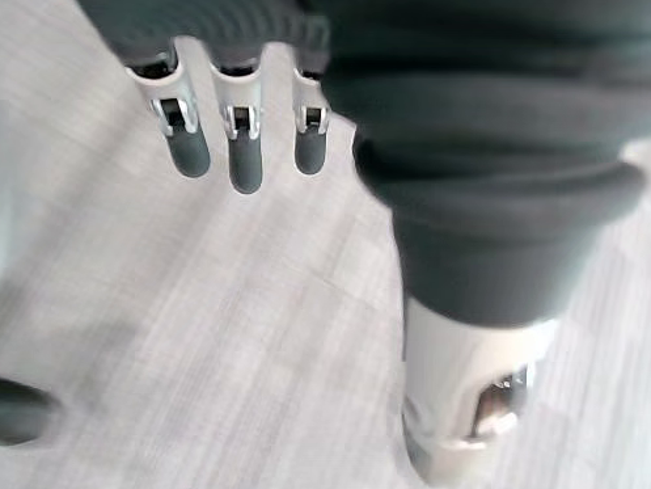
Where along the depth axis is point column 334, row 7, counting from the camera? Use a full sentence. The distance between the camera and point column 334, row 7 comes out to 5.2 centimeters.
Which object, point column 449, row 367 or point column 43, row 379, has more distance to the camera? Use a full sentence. When point column 449, row 367 and point column 43, row 379 are compared by camera distance, the farther is point column 43, row 379.
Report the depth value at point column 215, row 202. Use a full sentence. The photo places point column 215, row 202 at a depth of 59.4 centimeters.
